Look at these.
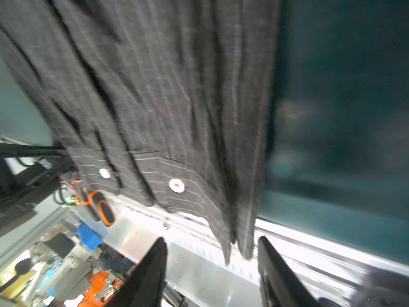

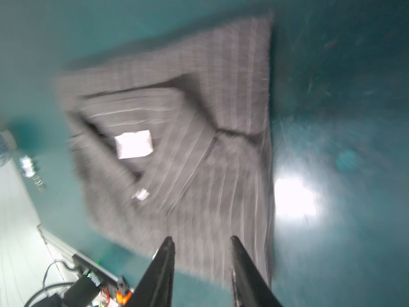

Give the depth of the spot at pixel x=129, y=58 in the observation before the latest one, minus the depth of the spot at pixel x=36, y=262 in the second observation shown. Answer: -50 cm
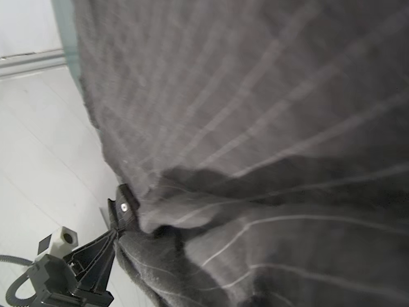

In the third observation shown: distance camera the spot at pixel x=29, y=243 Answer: approx. 69 cm
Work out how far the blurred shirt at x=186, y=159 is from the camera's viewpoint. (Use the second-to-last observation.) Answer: approx. 16 cm
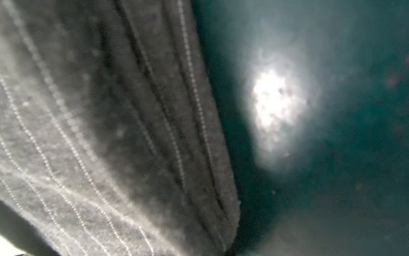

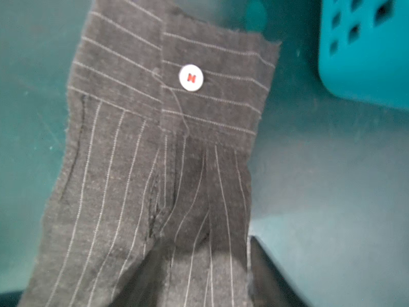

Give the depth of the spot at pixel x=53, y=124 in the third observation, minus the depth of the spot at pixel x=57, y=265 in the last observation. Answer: 65 cm
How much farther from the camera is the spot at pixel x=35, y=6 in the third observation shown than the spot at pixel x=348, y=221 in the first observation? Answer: 51 cm
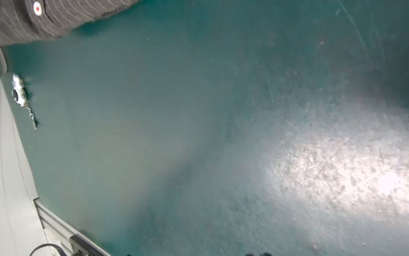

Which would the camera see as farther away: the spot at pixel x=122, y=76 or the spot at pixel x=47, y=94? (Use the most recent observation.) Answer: the spot at pixel x=47, y=94
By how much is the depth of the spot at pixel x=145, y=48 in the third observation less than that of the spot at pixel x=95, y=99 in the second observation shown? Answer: 6 cm
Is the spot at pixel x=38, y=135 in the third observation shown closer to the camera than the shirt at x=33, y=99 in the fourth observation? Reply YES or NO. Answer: NO
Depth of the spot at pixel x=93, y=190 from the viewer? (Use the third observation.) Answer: approx. 75 cm
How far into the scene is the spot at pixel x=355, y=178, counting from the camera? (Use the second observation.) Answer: approx. 13 cm
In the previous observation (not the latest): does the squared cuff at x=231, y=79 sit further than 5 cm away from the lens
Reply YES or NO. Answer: YES
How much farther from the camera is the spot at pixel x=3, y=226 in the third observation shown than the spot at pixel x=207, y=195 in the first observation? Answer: 55 cm
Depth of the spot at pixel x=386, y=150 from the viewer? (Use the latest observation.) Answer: approx. 12 cm
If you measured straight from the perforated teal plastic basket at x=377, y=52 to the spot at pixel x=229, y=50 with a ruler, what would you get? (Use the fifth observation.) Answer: approx. 6 cm
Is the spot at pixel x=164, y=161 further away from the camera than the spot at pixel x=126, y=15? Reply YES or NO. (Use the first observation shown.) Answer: YES
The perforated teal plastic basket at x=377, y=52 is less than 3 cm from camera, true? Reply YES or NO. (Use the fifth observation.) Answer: NO
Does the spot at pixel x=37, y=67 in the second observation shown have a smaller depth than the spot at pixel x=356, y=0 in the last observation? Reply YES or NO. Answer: NO
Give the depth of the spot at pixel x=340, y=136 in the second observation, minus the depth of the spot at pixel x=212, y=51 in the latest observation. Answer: -6 cm
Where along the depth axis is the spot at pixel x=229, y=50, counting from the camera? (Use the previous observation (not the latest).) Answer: approx. 9 cm
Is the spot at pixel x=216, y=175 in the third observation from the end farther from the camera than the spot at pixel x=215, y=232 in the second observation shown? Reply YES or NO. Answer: NO
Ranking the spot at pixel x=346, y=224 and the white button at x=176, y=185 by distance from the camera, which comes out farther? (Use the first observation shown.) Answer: the white button at x=176, y=185
